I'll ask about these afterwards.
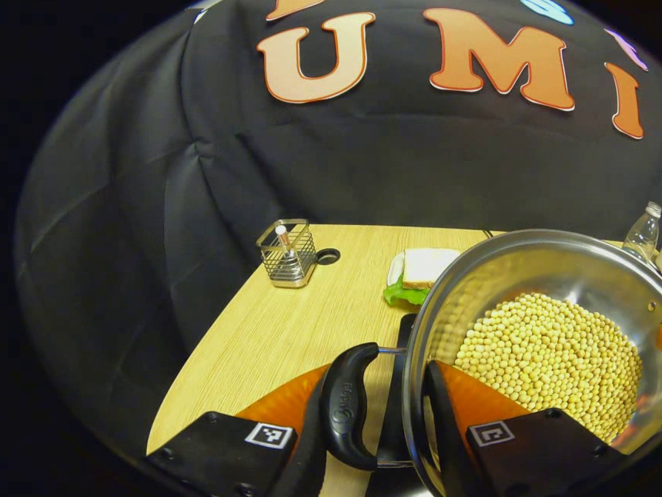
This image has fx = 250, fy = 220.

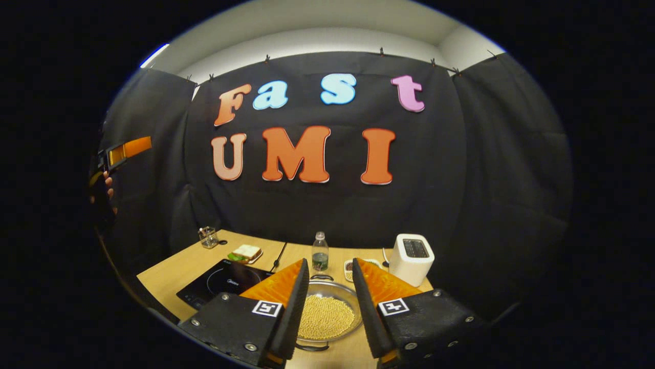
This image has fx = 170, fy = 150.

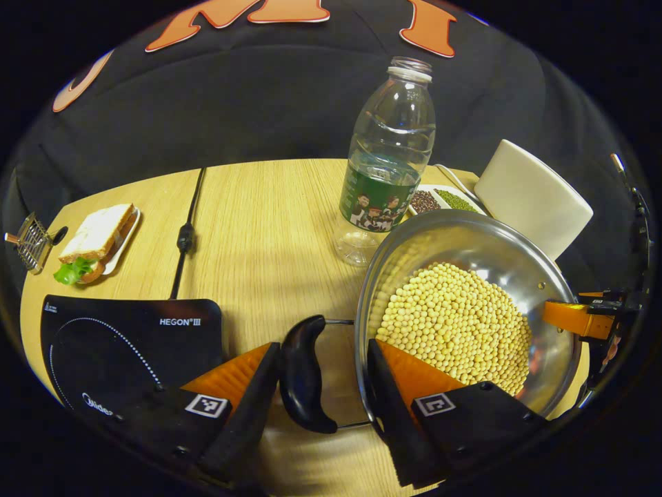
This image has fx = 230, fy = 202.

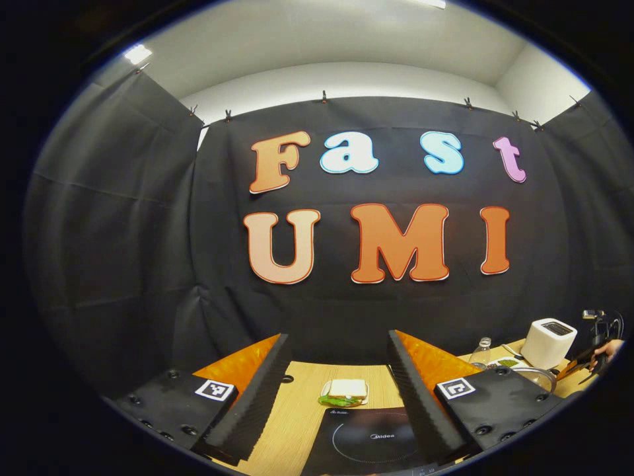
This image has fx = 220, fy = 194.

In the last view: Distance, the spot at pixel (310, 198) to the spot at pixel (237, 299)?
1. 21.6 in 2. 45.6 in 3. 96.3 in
1

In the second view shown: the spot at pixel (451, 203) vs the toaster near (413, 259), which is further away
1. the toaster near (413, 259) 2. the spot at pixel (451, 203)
2

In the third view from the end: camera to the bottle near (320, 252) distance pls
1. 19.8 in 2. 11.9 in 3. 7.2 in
1

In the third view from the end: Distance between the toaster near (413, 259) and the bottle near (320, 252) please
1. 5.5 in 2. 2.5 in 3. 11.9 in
3

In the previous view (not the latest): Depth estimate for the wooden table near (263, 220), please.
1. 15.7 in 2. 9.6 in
2

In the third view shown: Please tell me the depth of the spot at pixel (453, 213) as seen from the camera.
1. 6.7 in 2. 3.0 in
1

